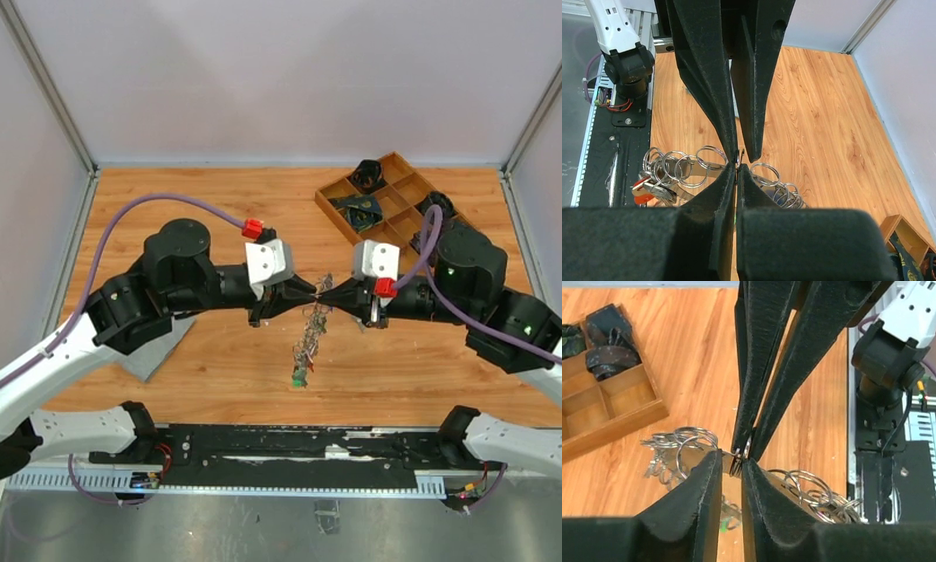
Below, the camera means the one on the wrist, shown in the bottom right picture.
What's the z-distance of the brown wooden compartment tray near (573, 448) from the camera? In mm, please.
I'd estimate 543 mm.
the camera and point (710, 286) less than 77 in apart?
yep
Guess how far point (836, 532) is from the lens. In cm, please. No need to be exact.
The depth is 4 cm.
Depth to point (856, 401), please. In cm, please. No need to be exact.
It's about 57 cm away.
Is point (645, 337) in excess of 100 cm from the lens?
nope
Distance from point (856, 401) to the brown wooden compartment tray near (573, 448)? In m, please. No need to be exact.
It's about 0.46 m.
